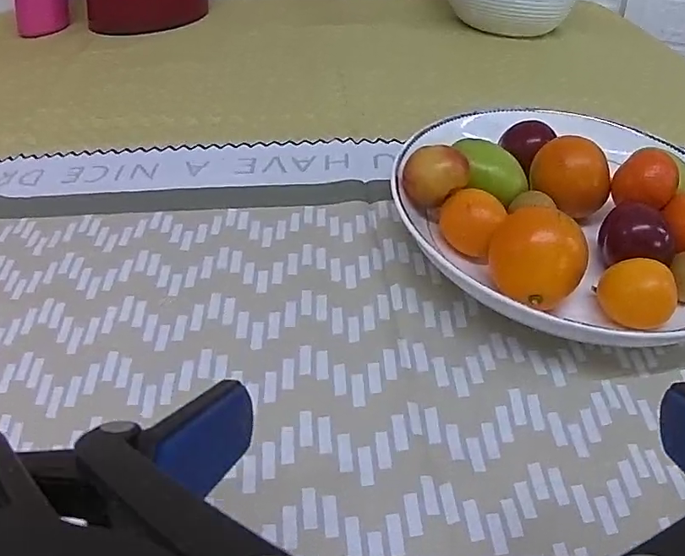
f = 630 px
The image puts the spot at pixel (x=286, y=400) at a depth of 238 millimetres.
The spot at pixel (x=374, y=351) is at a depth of 257 millimetres.
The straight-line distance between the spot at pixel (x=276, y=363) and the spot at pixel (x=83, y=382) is 81 millimetres.
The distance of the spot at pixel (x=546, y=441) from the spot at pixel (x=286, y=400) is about 100 millimetres.
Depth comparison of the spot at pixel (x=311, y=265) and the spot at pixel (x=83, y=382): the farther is the spot at pixel (x=311, y=265).
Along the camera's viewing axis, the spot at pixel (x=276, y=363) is 253 millimetres out.
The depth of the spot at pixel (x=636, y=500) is 199 millimetres.
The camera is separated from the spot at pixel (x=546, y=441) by 222 millimetres.
